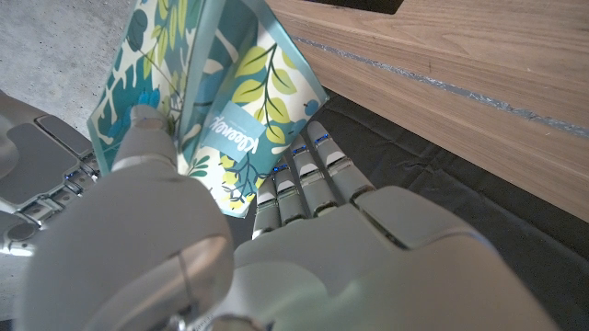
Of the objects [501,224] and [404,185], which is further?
[404,185]

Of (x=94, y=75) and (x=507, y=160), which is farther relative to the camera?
(x=94, y=75)

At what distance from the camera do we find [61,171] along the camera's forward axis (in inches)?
7.62

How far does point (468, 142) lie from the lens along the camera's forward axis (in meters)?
0.423

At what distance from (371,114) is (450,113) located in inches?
11.91

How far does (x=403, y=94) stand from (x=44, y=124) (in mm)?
549

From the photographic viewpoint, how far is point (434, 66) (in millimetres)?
310

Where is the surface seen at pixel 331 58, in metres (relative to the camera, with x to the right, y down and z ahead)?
(0.110, -0.270, 0.540)

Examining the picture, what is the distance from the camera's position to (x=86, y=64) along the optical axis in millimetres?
654

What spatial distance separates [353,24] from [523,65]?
9.24 inches

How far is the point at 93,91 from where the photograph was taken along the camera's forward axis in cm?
69.5

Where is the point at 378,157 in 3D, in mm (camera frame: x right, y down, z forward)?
(269, -35, 626)

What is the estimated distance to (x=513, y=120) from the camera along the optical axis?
11.57 inches

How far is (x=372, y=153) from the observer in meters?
0.642

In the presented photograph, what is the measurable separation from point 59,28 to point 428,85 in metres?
0.953

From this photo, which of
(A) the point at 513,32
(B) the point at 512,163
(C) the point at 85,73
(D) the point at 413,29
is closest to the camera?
(A) the point at 513,32

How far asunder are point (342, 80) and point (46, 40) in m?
0.850

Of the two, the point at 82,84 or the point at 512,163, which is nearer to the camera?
the point at 512,163

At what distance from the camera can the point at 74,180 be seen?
200 mm

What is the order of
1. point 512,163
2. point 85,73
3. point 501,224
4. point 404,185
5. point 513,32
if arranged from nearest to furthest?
point 513,32 → point 512,163 → point 501,224 → point 404,185 → point 85,73

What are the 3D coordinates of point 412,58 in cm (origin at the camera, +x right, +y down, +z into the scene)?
(19.5, -16.3, 32.7)

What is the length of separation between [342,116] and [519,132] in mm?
471

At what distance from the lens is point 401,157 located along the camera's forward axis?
0.590 m
